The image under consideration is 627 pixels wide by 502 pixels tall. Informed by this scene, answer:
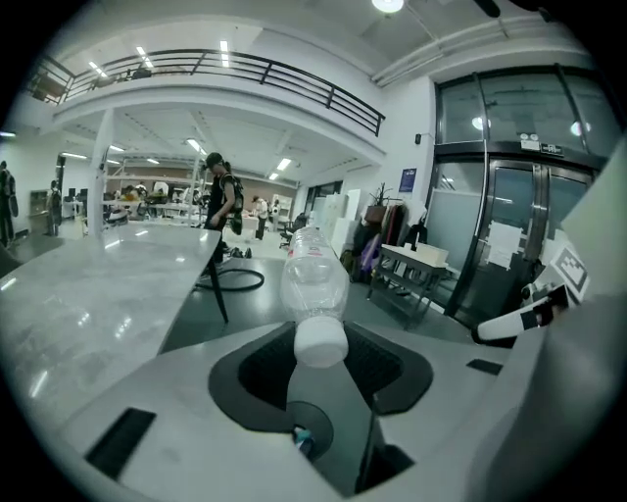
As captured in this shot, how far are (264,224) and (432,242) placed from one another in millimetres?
4424

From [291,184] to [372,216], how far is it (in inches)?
173.67

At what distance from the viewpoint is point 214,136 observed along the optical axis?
278.3 cm

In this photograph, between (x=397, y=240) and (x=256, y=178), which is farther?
(x=256, y=178)

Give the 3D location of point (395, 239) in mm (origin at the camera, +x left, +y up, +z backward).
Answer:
(-1222, 163, -2148)

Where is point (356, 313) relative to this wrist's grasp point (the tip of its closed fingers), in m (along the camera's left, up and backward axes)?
(-0.431, -0.652, -1.443)

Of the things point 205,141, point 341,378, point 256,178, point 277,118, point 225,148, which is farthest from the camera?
point 256,178

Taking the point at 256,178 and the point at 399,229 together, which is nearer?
the point at 399,229

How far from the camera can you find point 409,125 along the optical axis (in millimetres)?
2043

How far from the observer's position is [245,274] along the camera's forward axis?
185.2 cm

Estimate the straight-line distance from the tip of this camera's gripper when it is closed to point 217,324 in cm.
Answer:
125.5

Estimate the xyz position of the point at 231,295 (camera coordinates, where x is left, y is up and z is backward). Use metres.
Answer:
(0.857, -0.459, -1.341)

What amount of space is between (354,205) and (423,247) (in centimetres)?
197.2

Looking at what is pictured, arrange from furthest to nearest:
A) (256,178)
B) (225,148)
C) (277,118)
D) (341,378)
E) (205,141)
(256,178) > (225,148) > (205,141) > (277,118) > (341,378)

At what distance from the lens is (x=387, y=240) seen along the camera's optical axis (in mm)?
2176

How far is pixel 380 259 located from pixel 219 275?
2020mm

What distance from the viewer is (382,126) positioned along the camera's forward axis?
8.658 ft

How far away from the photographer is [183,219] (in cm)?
213.6

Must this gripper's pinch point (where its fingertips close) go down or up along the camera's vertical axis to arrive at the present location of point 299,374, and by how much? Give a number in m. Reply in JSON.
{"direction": "down", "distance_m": 0.715}

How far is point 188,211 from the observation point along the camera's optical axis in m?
1.77

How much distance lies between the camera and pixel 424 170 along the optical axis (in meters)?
1.92

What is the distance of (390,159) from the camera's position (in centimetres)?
251.9

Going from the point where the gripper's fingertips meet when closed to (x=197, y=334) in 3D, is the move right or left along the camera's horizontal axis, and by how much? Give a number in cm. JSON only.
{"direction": "left", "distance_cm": 84.3}

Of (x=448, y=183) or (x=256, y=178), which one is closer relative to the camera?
(x=448, y=183)

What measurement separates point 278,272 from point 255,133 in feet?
10.37

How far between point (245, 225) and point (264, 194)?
2244mm

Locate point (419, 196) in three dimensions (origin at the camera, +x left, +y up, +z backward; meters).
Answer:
(-1.654, 0.862, -2.026)
